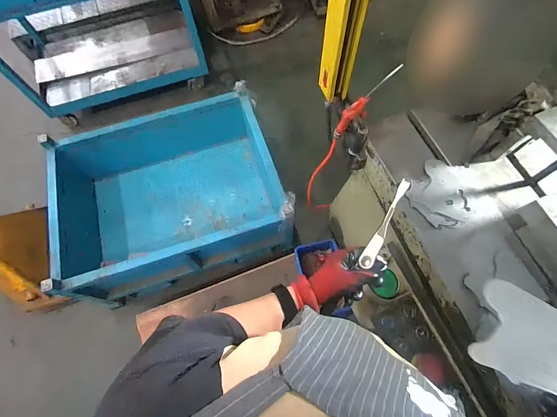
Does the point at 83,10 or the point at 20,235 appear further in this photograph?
the point at 83,10

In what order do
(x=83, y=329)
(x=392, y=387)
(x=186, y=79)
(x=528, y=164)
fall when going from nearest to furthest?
(x=392, y=387)
(x=528, y=164)
(x=83, y=329)
(x=186, y=79)

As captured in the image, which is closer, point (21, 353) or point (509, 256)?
point (509, 256)

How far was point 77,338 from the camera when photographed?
5.170 feet

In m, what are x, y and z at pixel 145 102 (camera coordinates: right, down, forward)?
(-0.954, -0.762, 2.157)

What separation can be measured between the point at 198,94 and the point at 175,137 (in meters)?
0.628

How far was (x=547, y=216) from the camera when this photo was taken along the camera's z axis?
0.537m

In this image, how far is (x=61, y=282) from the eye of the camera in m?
1.132

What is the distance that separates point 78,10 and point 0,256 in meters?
1.775

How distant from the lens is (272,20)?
2316 millimetres

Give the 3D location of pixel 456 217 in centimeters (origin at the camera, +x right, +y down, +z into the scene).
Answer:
(40.2, 2.1, 67.9)

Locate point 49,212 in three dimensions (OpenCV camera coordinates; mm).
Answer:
(-963, 17, 1263)

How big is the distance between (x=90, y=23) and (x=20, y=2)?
78.4 centimetres

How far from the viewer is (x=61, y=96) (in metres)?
1.908

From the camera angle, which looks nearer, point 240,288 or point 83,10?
point 240,288

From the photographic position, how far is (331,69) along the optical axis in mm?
675

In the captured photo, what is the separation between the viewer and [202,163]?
1.645 m

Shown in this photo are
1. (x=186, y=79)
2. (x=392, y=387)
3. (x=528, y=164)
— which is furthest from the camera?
(x=186, y=79)

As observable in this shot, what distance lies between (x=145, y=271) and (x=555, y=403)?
5.128 ft

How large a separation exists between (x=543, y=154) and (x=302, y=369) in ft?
2.878

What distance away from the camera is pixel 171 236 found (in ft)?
5.122

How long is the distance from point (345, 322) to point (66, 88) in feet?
7.720

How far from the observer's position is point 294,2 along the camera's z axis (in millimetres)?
2309
